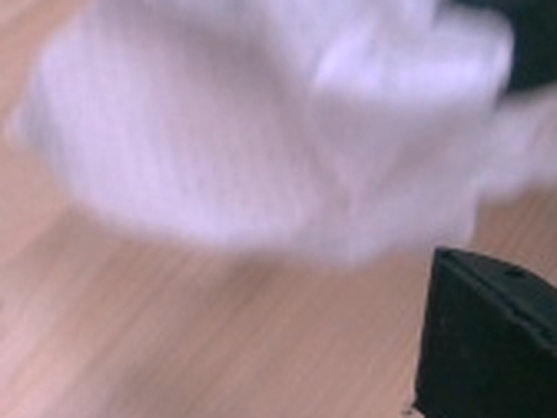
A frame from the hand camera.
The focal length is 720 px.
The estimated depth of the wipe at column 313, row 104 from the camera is 0.108 meters.
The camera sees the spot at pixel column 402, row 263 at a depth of 0.169 meters.
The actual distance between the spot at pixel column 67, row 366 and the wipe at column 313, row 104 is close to 0.070 meters.
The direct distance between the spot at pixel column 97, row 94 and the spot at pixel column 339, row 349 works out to 0.072 meters.
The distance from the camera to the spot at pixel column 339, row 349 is 0.153 meters.
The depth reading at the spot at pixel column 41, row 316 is 0.140 meters.
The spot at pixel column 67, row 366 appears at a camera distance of 0.136 meters.
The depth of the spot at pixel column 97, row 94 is 0.120 meters.
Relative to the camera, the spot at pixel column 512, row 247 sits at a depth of 0.178 meters.
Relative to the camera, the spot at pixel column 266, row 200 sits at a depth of 0.118 meters.
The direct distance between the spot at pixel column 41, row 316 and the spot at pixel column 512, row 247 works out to 0.107 meters.
